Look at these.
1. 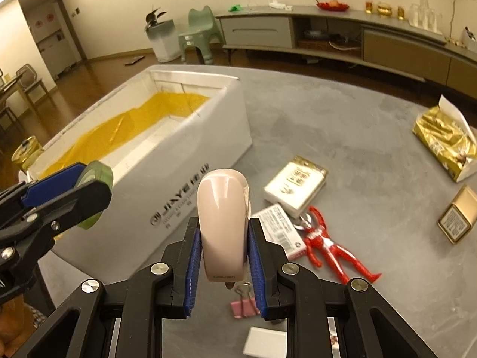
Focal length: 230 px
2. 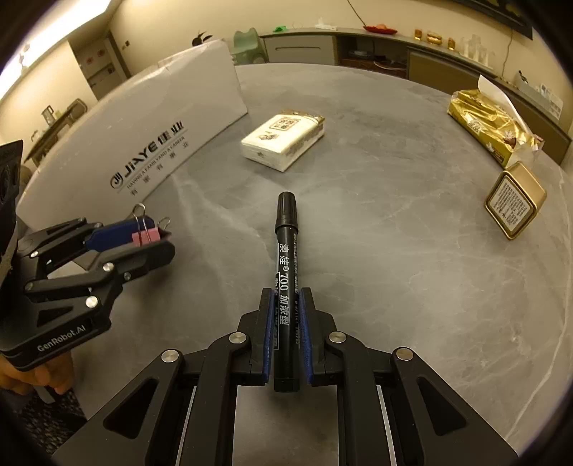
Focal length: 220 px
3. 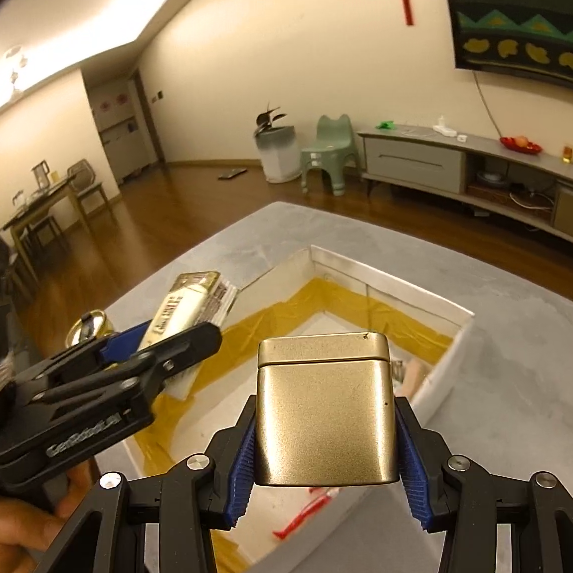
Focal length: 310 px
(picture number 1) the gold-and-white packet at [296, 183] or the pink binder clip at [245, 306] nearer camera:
the pink binder clip
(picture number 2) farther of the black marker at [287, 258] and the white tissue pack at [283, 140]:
the white tissue pack
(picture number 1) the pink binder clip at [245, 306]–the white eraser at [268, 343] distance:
4.7 centimetres
